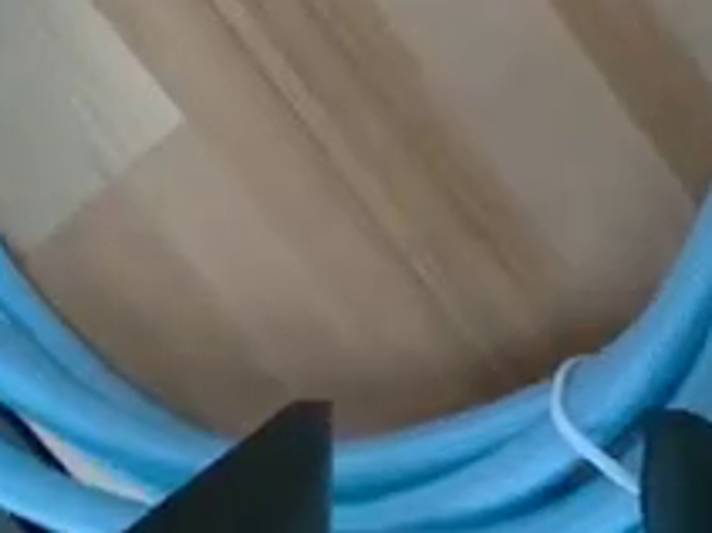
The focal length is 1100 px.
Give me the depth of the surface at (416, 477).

126 mm

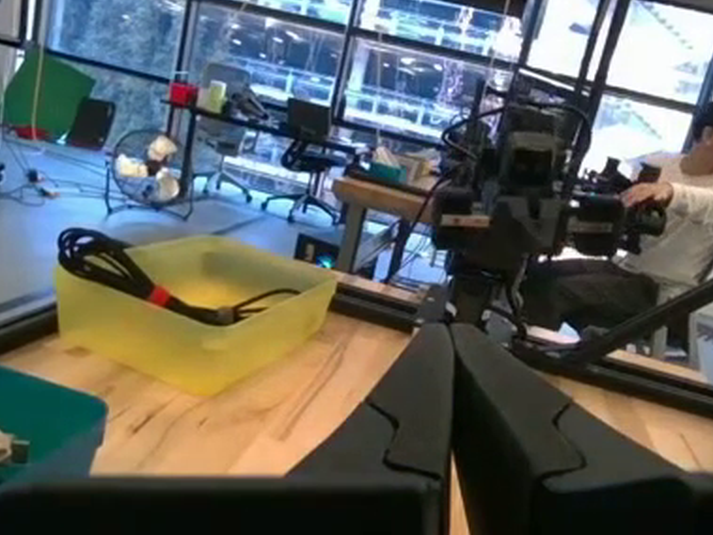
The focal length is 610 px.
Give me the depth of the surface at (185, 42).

5105 mm

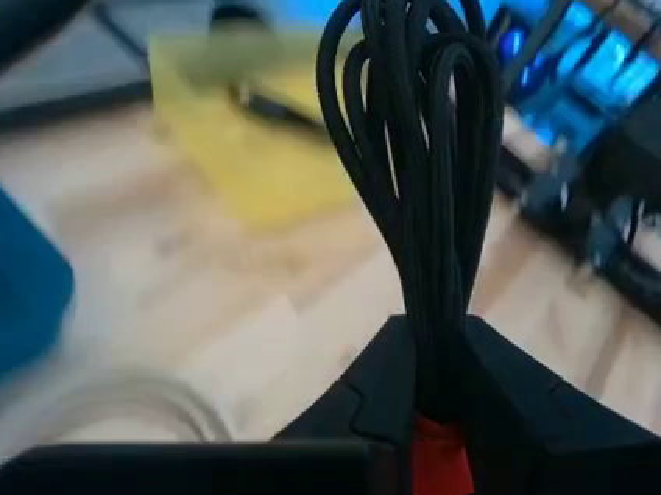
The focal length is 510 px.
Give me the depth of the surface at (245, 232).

435 mm

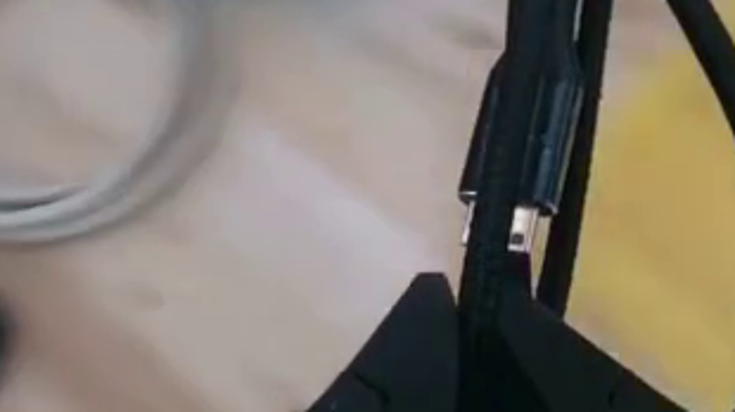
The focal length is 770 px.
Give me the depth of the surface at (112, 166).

306 mm

